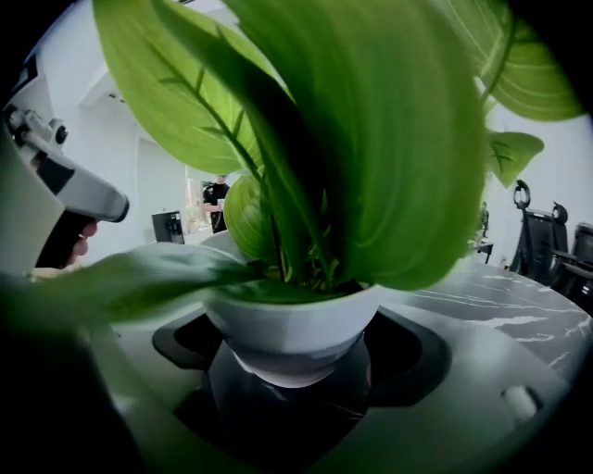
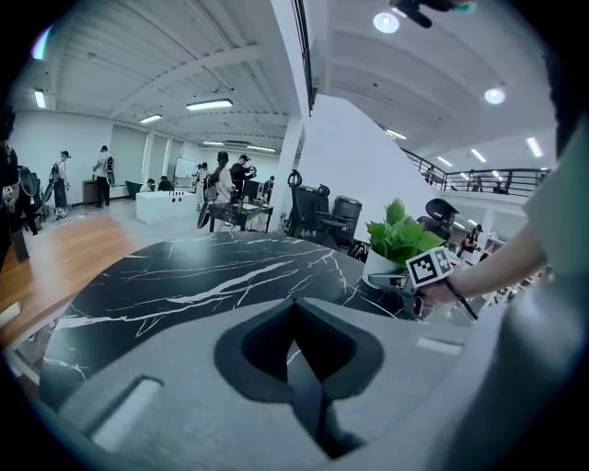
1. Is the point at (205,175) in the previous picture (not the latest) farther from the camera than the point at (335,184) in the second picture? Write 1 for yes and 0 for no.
1
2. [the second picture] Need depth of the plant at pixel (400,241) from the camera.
1.0 feet.
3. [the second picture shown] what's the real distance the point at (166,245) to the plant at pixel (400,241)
2.0 feet.
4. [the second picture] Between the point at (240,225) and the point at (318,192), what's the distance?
4.1 feet.
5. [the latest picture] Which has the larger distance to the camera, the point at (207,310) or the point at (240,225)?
The point at (240,225).
